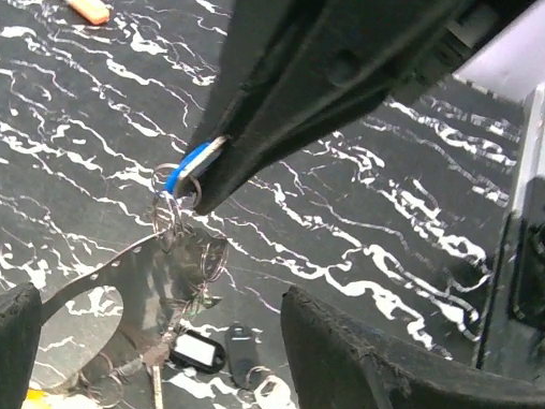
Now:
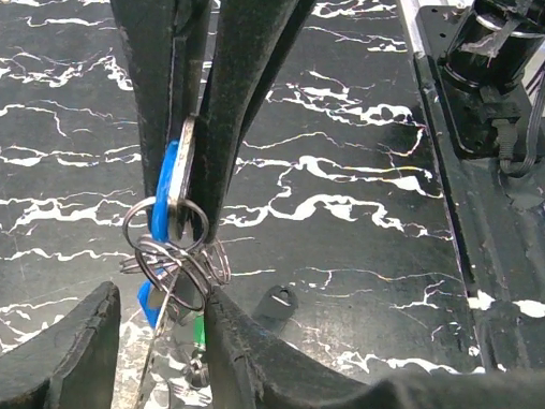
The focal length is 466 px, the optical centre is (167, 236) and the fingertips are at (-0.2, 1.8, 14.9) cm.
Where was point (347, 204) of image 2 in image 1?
[392, 303]
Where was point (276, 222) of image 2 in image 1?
[325, 285]
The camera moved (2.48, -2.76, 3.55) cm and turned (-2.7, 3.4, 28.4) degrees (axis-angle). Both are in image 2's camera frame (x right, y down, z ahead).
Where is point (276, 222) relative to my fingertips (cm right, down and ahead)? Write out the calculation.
Match in image 1: (325, 285)
Lens distortion: small
Corrected for the turn = (325, 285) rotated by (2.7, -3.4, -28.4) degrees = (295, 190)
Disparity in y = 190 - 222 = -32 px
Pixels from centre = 190 - 236 = -46 px
Depth = (focal length * move down - pixels from centre * move ahead) / disparity = (466 * (-2.76) - (-46) * 3.55) / (-32) = (-1286.16 - (-163.3)) / (-32) = -1122.86 / (-32) = 35.1 cm
Right of the camera = (x - centre x) * depth / focal length = (276 - 167) * 35.1 / 466 = 8.2 cm
Down from the camera = (y - centre y) * depth / focal length = (222 - 236) * 35.1 / 466 = -1.1 cm
From the fingertips = (right, down, depth) - fingertips = (8.2, -1.1, 35.1) - (-0.2, 1.8, 14.9) = (8.4, -2.9, 20.2) cm
Between the fingers? no
